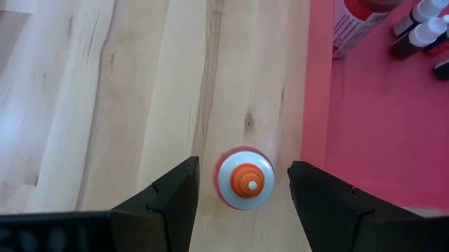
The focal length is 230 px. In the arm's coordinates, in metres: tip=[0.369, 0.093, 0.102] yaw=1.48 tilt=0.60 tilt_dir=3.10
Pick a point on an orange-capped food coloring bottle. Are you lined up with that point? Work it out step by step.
Orange-capped food coloring bottle: pixel (245, 178)
Going straight down, the gripper lands at: (247, 167)
Error right in the image ≈ -0.001 m
Error up in the image ≈ -0.005 m
Image right, in the arm's axes = (cos(yaw), sin(yaw)) = (cos(1.48), sin(1.48)) = (0.091, 0.996)
Image up, in the arm's axes = (-sin(yaw), cos(yaw)) = (-0.996, 0.091)
Move = error right · image right + error up · image up = -0.001 · (0.091, 0.996) + (-0.005) · (-0.996, 0.091) = (0.005, -0.001) m
New position = tip + move = (0.369, 0.093) + (0.005, -0.001) = (0.374, 0.092) m
Distance to move = √(0.005² + (-0.001)²) = 0.005 m
Lined up (within 0.02 m)? 0.005 < 0.02, so yes
